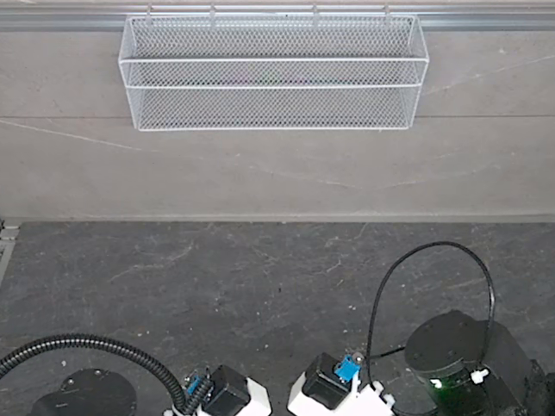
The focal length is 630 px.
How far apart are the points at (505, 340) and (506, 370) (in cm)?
2.2
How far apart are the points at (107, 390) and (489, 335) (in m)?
0.270
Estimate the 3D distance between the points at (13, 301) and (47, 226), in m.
0.180
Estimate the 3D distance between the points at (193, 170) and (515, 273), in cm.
62.6
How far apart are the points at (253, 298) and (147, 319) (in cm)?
18.9
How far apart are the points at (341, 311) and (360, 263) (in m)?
0.123
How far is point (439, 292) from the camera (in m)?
1.124
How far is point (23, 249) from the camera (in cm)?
119.0
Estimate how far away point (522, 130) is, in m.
1.104
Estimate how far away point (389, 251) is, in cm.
118.2
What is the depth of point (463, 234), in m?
1.213
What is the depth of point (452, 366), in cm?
41.8
